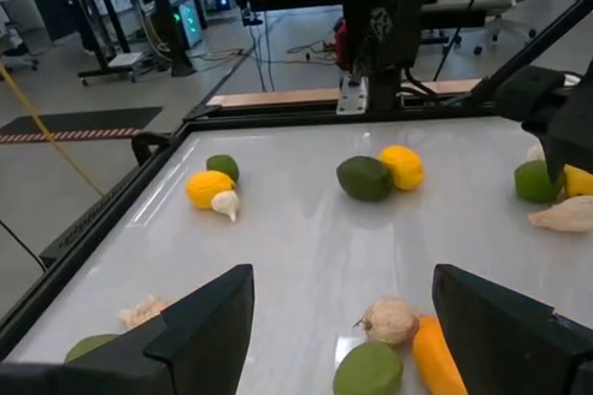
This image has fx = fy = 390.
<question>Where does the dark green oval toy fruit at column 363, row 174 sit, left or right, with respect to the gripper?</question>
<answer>Right</answer>
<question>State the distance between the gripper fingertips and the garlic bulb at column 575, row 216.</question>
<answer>391 mm</answer>
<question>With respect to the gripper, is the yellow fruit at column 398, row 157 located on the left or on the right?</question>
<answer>Right</answer>
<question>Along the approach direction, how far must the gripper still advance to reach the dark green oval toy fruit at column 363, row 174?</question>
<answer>372 mm</answer>
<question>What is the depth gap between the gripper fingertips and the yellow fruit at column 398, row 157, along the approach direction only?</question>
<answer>395 mm</answer>
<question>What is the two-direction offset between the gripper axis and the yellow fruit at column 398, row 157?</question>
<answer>Right by 100 mm, down by 37 mm</answer>
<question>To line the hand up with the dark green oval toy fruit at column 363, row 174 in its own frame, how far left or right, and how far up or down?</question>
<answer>Right by 54 mm, down by 54 mm</answer>
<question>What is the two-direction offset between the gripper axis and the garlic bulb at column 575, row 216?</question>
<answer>Right by 262 mm, down by 76 mm</answer>
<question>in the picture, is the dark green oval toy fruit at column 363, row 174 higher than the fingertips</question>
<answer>Yes</answer>
